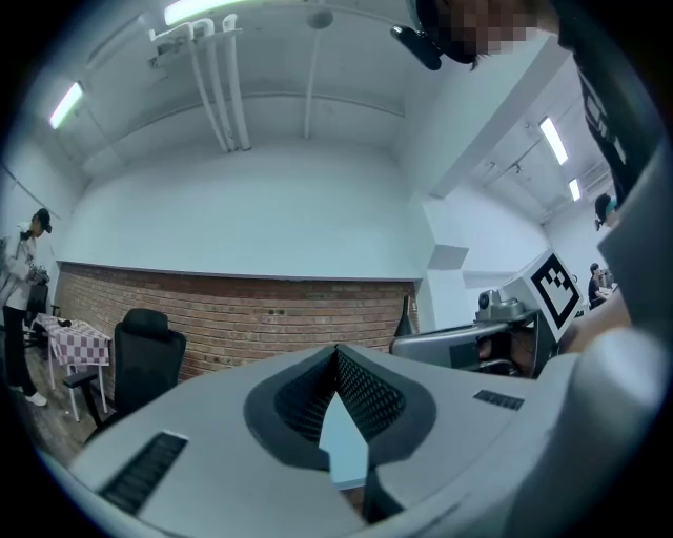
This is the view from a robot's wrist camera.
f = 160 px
| estimated 3D distance, the brick wall seen at (262, 321) to point (225, 181) | 1.20 m |
| point (435, 200) vs the brick wall seen at (262, 321) nearer camera | the brick wall seen at (262, 321) |
| which nearer point (419, 369) vs point (480, 272) | point (419, 369) |
| nearer of point (307, 130) and point (225, 181) | point (225, 181) |
| camera range to point (405, 132) | 1.39 m |
